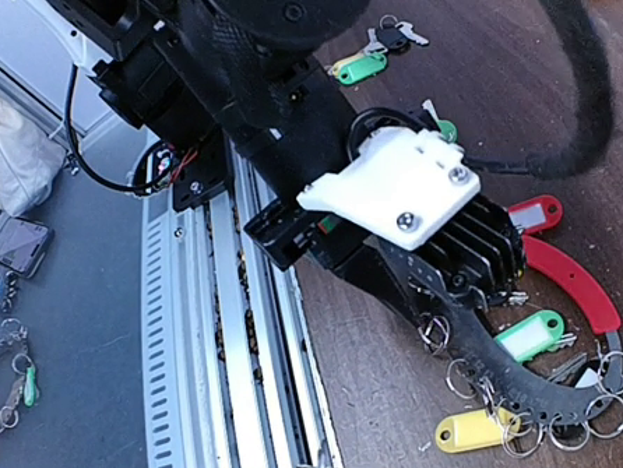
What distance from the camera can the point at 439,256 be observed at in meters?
0.146

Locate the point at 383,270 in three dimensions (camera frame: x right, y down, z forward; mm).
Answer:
(34, 17, 224)

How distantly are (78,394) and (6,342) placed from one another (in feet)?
0.679

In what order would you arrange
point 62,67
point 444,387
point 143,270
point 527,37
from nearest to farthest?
point 444,387
point 527,37
point 143,270
point 62,67

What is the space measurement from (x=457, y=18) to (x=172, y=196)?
1.100ft

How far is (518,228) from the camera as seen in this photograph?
0.278m

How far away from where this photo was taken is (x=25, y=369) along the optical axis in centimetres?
46.6

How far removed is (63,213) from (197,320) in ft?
1.163

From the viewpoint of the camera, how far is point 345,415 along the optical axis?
27.9 cm

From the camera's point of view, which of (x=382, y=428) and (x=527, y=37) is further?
(x=527, y=37)

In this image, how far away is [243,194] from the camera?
0.421 metres

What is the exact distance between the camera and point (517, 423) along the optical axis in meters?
0.225

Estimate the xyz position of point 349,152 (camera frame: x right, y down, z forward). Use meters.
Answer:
(0.016, -0.035, 0.202)

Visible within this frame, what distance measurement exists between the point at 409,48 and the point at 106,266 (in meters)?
0.382

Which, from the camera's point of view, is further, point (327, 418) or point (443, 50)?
point (443, 50)

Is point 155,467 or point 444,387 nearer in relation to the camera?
point 444,387

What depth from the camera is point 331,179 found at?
0.196 metres

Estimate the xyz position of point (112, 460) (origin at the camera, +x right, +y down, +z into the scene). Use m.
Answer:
(-0.169, 0.189, 0.346)

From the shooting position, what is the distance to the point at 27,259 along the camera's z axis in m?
0.565

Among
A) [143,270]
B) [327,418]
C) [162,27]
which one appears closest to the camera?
[162,27]

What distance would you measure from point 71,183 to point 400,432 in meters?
0.582

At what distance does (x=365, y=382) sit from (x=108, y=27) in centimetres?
24.3

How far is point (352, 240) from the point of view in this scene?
0.695ft
